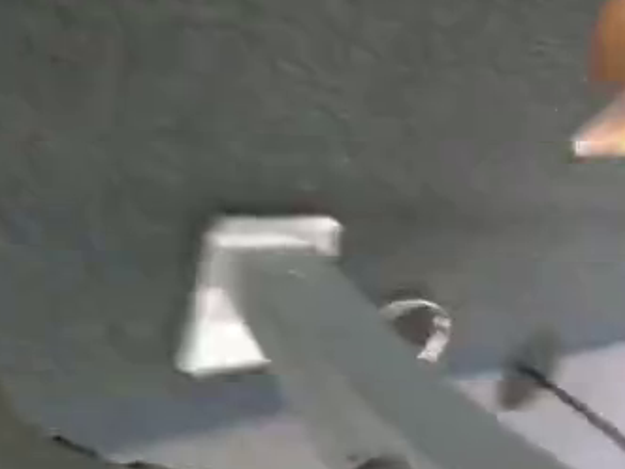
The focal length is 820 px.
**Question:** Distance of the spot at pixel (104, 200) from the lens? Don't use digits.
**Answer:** one hundred thirty-four centimetres

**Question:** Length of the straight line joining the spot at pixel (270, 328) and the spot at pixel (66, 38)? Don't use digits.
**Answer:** fifty-four centimetres

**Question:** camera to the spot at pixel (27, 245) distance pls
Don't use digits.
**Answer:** one hundred thirty centimetres

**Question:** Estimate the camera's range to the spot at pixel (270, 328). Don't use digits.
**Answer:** one hundred forty-three centimetres

